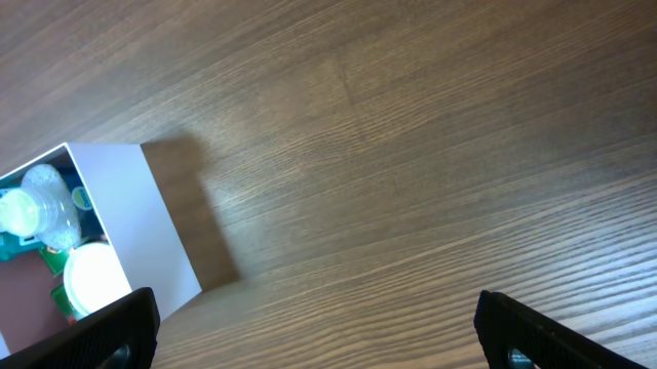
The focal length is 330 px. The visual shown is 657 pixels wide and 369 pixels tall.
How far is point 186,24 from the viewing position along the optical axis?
365mm

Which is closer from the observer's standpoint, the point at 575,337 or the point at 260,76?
the point at 575,337

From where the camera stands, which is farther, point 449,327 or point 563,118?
point 449,327

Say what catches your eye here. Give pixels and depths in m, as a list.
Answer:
- container (134, 221): 0.339 m

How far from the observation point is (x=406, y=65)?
326mm

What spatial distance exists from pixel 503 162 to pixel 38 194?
1.399ft

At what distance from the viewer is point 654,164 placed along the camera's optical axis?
11.58 inches

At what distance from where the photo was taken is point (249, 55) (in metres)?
0.35

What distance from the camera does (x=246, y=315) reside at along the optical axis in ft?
1.26

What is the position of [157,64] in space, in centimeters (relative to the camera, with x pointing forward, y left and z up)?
(37.6, 19.1, 13.6)

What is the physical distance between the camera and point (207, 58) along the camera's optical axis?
0.36 m

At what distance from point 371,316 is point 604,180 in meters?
0.26

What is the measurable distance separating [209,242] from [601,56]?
0.43 meters

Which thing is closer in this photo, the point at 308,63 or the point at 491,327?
the point at 491,327

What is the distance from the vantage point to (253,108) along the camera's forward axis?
359 millimetres

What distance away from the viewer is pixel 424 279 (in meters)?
0.34

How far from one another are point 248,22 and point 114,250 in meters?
0.26

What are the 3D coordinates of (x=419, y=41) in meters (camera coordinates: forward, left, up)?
(0.322, -0.091, 0.138)
